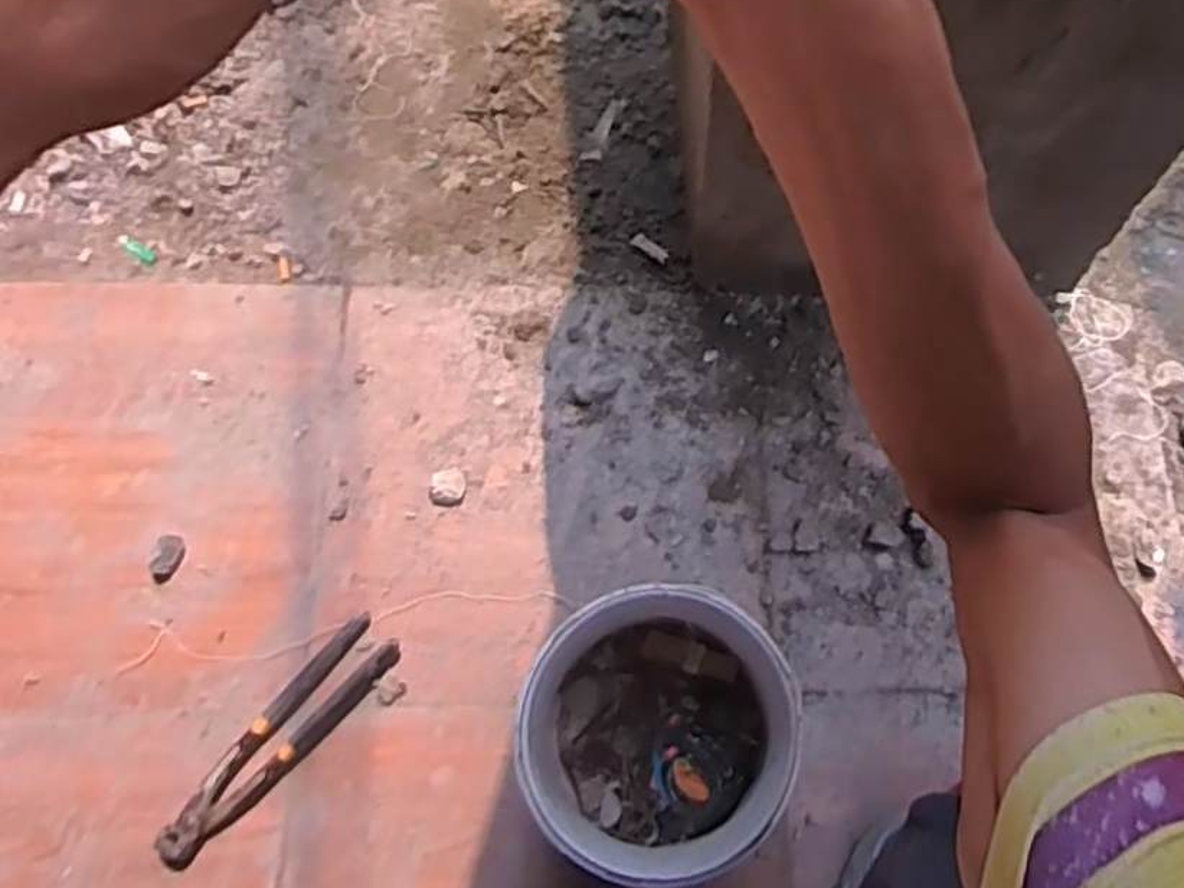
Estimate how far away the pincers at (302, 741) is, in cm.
74.0
